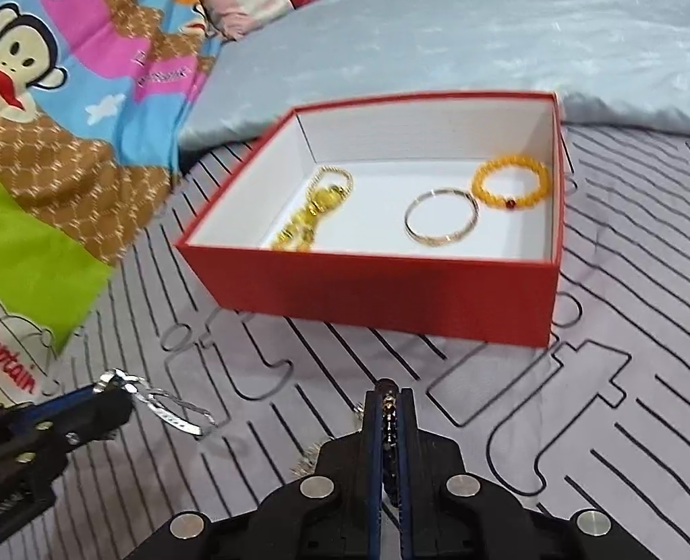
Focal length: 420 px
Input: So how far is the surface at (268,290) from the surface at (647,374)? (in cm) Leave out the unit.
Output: 22.4
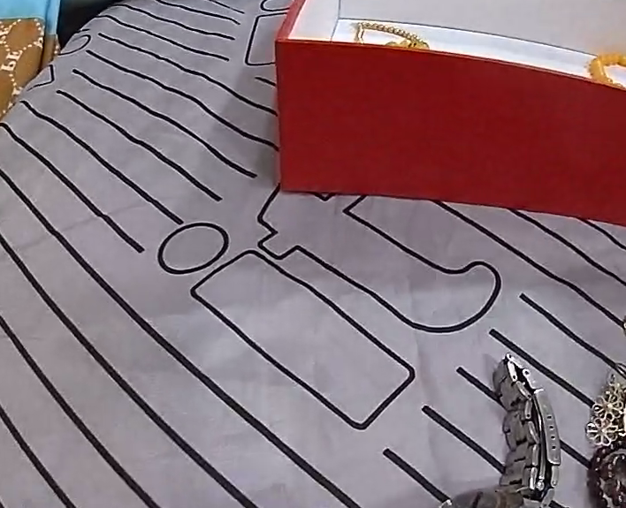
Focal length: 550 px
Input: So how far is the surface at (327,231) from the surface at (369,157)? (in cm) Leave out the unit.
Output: 3.1
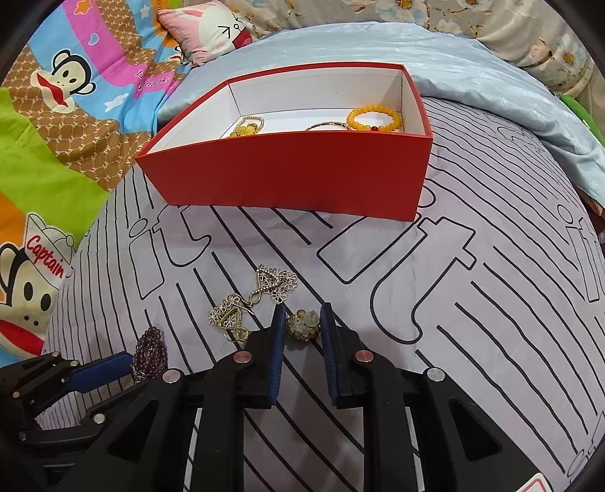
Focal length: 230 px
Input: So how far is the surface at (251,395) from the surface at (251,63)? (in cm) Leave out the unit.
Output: 56.4
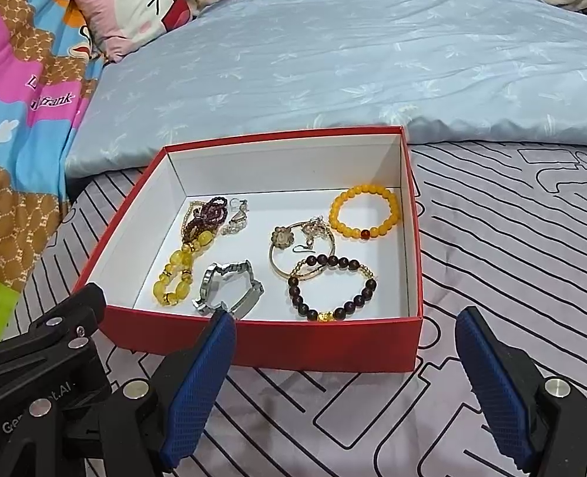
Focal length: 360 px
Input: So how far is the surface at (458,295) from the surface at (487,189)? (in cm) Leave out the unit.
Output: 12.4
